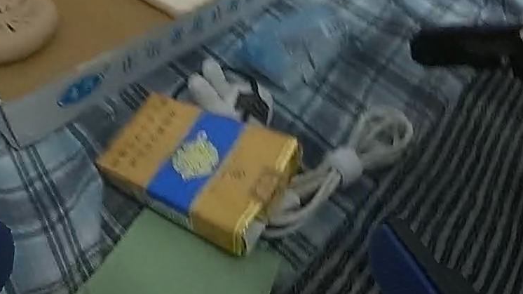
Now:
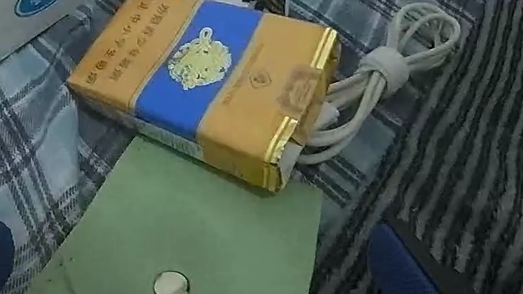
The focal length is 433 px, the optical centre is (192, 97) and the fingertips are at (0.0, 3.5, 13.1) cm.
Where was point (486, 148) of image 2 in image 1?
[421, 229]
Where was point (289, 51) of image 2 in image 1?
[261, 154]
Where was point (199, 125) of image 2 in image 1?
[191, 205]
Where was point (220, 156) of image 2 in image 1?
[204, 228]
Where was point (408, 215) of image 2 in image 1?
[346, 278]
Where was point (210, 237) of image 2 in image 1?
[193, 283]
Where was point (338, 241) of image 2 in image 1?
[288, 293]
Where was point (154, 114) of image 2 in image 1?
[160, 194]
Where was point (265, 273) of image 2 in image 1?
out of view
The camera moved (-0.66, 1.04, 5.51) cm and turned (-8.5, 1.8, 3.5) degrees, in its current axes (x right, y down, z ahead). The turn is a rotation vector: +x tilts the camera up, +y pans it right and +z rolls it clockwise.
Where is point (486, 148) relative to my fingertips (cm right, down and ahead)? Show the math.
In image 1: (421, 229)
Lens distortion: too large to triangulate
Estimated depth ≈ 14.3 cm
Right of the camera ≈ 11.8 cm
Down from the camera ≈ 2.0 cm
From the fingertips = (right, down, depth) - fingertips = (11.8, 2.0, 14.3) - (0.0, 3.5, 13.1) = (11.8, -1.5, 1.2) cm
Would closing now pinch that exact spot? no
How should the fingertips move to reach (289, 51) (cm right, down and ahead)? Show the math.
In image 1: (261, 154)
Lens distortion: small
With the camera's turn undone = (261, 154) rotated by (8.5, -1.8, -3.5) degrees = (248, 86)
Parallax in x = 248 - 289 = -41 px
Pixels from centre = 248 - 192 = 56 px
Depth = (focal length * move right - pixels from centre * move ahead) / parallax = (433 * (-0.66) - 56 * 5.51) / (-41) = (-285.78 - 308.56) / (-41) = -594.34 / (-41) = 14.5 cm
Right of the camera = (x - centre x) * depth / focal length = (289 - 192) * 14.5 / 433 = 3.2 cm
Down from the camera = (y - centre y) * depth / focal length = (51 - 97) * 14.5 / 433 = -1.5 cm
From the fingertips = (right, down, depth) - fingertips = (3.2, -1.5, 14.5) - (0.0, 3.5, 13.1) = (3.2, -5.0, 1.4) cm
Would closing now pinch that exact spot? no
